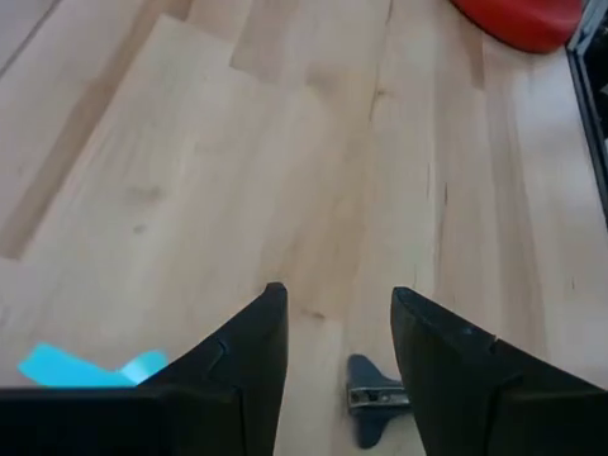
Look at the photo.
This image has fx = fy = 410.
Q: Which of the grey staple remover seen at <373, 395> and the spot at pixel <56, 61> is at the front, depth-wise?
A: The grey staple remover seen at <373, 395>
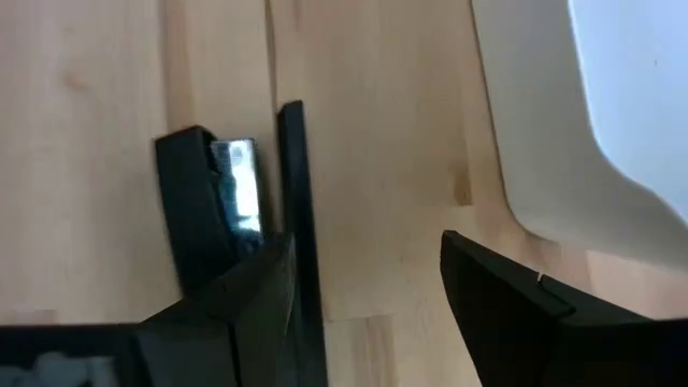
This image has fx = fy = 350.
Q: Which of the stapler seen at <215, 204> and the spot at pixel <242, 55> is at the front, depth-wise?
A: The stapler seen at <215, 204>
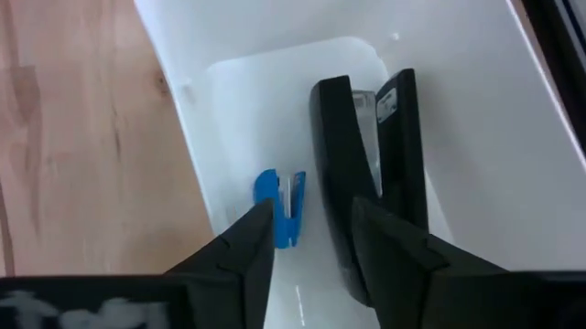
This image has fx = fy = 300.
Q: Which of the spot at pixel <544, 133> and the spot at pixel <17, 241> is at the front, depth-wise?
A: The spot at pixel <544, 133>
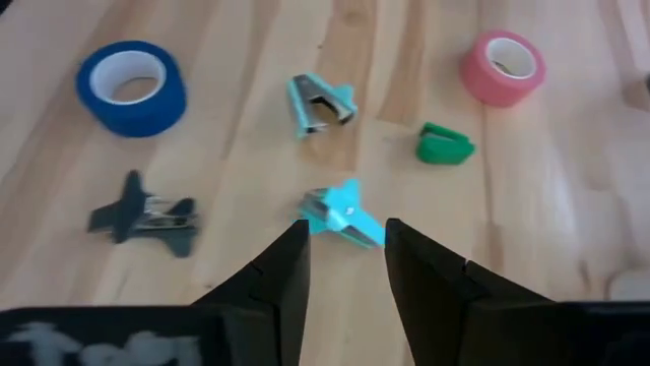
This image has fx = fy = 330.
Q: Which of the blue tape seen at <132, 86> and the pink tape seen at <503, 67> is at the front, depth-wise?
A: The blue tape
